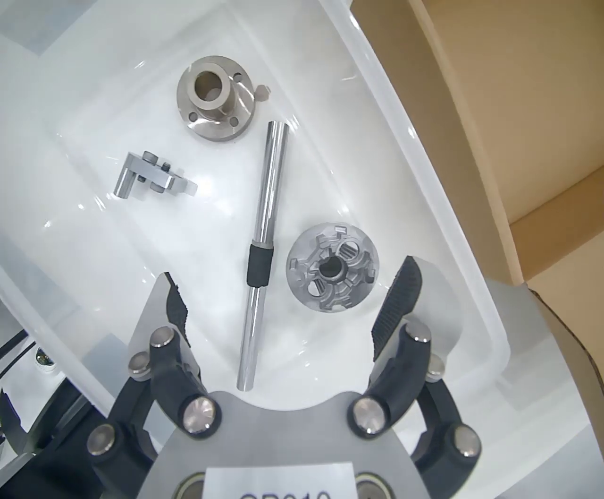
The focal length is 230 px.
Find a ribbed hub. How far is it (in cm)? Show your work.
Pixel: (329, 269)
Endpoints: (332, 223), (332, 311)
Apparent size = 311 − 223 = 88 px
Actual size ≈ 5.8 cm
Depth = focal length × actual size ÷ apparent size = 230 × 5.8 ÷ 88 = 15.2 cm
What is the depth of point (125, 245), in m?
0.189
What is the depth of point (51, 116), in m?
0.169
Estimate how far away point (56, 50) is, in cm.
16.1
